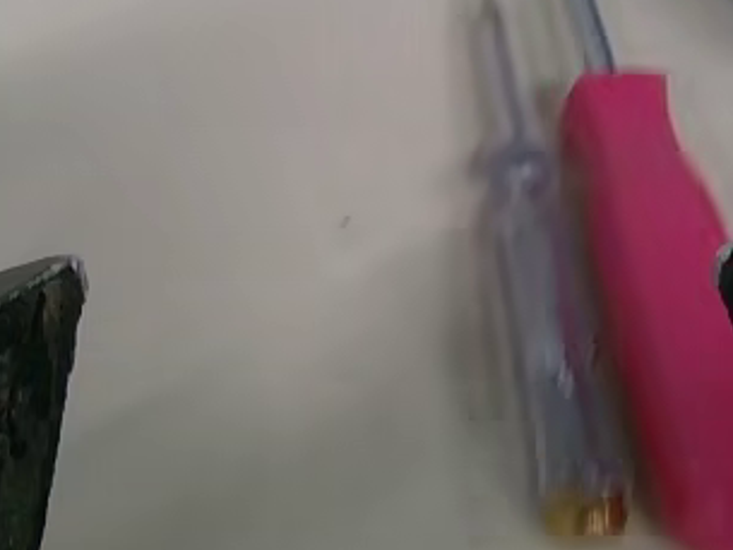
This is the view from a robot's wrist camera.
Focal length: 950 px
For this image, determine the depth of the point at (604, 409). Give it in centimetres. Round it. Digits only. 15
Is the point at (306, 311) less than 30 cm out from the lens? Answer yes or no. yes
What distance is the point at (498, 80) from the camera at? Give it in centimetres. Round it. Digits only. 18
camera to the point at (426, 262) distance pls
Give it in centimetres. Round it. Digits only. 16
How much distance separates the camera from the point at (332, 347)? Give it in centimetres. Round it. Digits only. 15
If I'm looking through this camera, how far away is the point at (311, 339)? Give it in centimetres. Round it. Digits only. 15
